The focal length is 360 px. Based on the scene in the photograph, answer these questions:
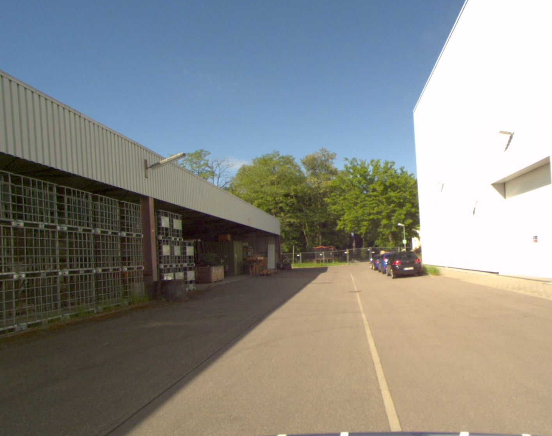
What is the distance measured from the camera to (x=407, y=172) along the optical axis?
4978 cm

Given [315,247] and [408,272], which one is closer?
[408,272]

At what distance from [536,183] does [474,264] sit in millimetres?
6620

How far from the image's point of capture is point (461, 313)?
26.2 ft

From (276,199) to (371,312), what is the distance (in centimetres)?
4116

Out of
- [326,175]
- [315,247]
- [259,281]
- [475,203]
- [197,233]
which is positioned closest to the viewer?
[475,203]

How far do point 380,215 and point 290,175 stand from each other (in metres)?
19.0

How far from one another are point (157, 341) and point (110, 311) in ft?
15.3

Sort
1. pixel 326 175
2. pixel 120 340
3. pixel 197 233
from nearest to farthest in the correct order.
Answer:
pixel 120 340 → pixel 197 233 → pixel 326 175

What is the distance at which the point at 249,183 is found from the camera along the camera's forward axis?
50.6 meters

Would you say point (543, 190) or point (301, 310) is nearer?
point (301, 310)

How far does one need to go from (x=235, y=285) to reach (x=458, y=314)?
1469 cm

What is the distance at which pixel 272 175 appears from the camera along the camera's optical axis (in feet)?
171

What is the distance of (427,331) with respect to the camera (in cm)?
663

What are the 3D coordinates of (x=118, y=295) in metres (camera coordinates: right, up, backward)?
(-4.73, -2.45, -12.08)

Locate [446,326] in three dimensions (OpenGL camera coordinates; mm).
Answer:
(3621, -2277, -6805)

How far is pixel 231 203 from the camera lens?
2396 centimetres

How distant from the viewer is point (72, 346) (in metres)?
7.82

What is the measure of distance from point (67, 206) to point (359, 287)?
12.1 metres

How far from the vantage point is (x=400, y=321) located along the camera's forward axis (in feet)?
26.1

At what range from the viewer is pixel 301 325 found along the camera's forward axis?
8386mm

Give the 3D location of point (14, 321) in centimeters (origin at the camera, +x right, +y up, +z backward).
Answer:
(-660, -276, -1058)
